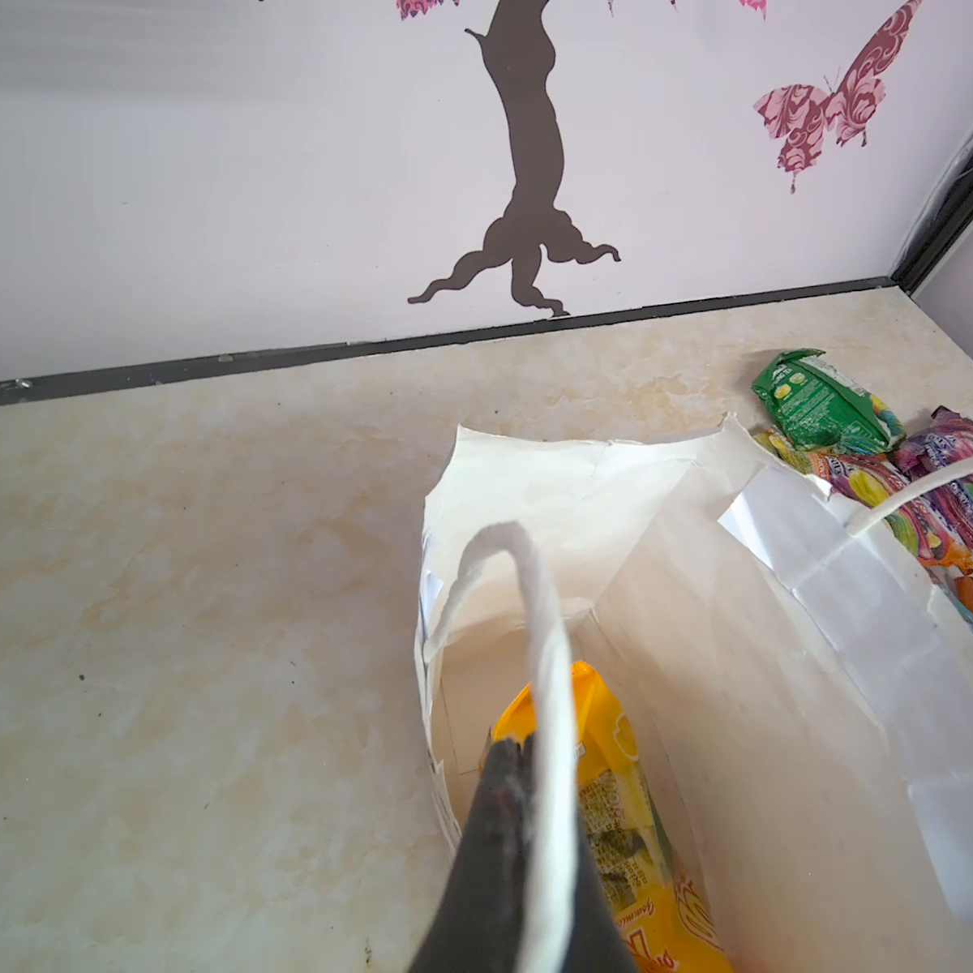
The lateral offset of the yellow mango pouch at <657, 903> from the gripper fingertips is 2.6 in right.
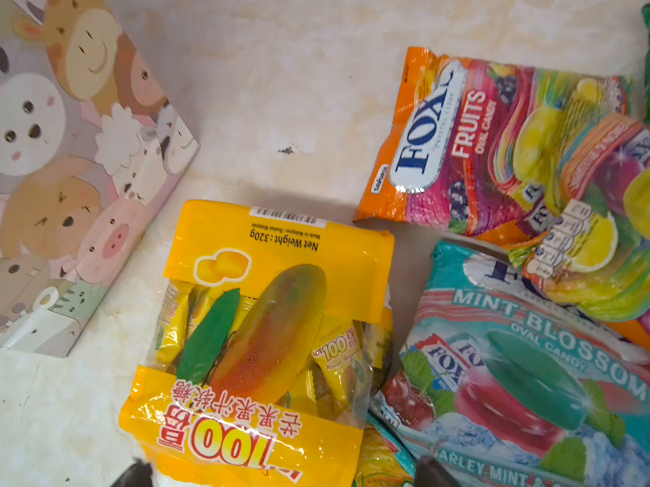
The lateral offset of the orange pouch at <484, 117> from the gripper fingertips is 5.2 in right.
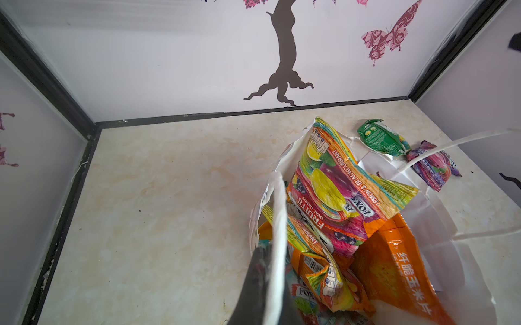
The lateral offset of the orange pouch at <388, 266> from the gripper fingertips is 5.4 in right.
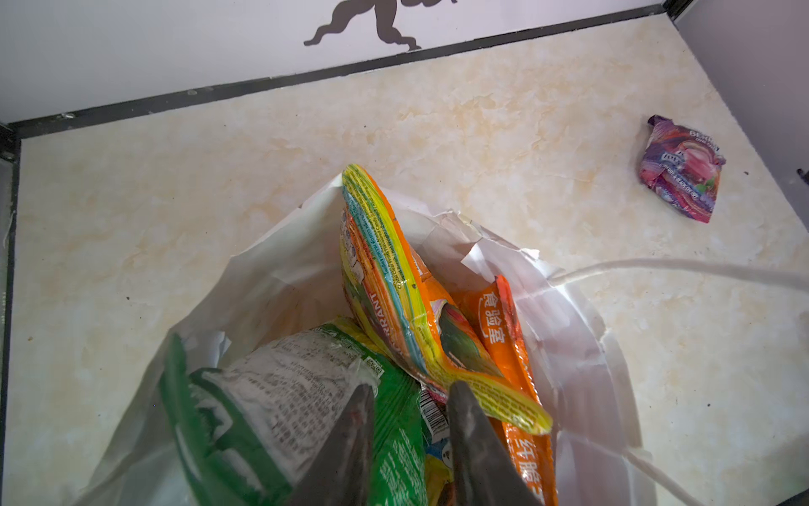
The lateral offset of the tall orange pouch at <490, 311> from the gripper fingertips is 1.8 in right.
